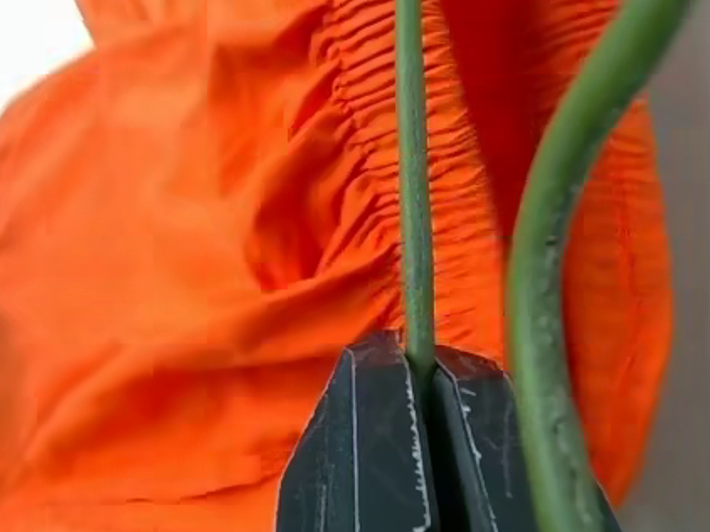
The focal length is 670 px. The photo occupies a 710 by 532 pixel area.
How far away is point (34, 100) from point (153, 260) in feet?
0.56

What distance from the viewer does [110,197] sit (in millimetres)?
249

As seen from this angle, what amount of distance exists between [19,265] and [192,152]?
0.10 metres

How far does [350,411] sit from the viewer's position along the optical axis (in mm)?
68

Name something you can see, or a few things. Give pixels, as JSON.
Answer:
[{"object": "wire hanger", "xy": [409, 165]}, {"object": "shorts", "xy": [201, 332]}]

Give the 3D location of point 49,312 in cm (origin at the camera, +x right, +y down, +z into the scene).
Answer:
(-10.9, 1.7, 24.0)

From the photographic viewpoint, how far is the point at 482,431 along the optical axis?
0.07 m

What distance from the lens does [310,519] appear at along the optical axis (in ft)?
0.20

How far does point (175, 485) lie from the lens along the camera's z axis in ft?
0.59

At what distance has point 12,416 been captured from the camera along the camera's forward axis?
0.763ft

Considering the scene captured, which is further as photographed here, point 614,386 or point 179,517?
point 179,517

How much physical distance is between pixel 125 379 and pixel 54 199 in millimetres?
121

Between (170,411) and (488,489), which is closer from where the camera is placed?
(488,489)

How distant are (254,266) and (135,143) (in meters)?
0.09

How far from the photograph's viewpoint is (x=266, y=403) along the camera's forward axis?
17.0 cm

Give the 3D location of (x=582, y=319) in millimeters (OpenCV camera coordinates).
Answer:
(45, 10, 131)

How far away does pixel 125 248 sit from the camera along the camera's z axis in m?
0.23
